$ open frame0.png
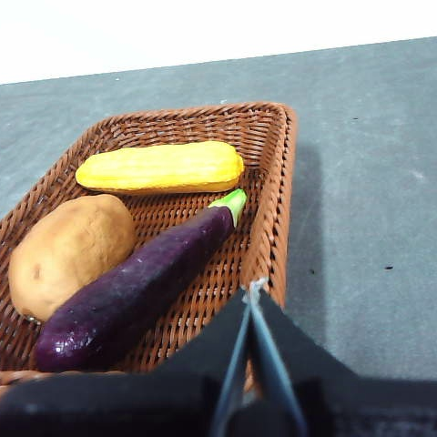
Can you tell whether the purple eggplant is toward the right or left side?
left
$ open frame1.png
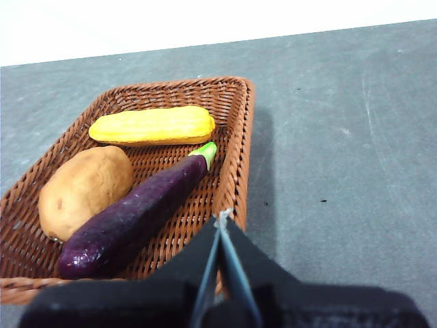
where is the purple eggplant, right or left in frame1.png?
left
